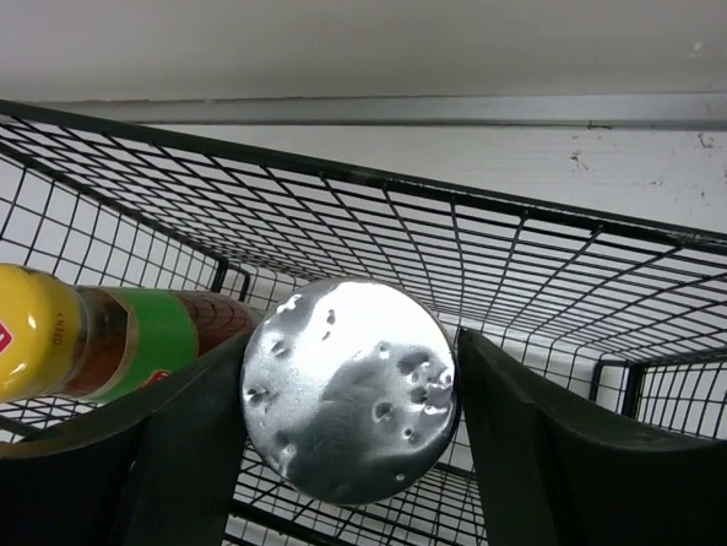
How far is the white silver-lidded jar at (350, 392) from me, looking through this camera, in mm?
114 millimeters.

How far is the red-green-labelled yellow-capped bottle at (96, 338) from me, looking through this camera, in mm?
125 millimeters.

How far is point (271, 64) from me, looking through this camera, in mm?
350 millimeters.

How far is point (575, 355) from me, looking through this camera, in mm?
293 millimeters.

How far is point (416, 39) from me, looking through this camera, in mm?
308 millimeters.

How far is point (508, 338) from me, looking through this camera, in mm?
302 millimeters.

How far into the scene is point (91, 318), counting from the camera, in mm?
125 millimeters.

Report the depth value at point (9, 520). Measure in mm.
54 millimeters.

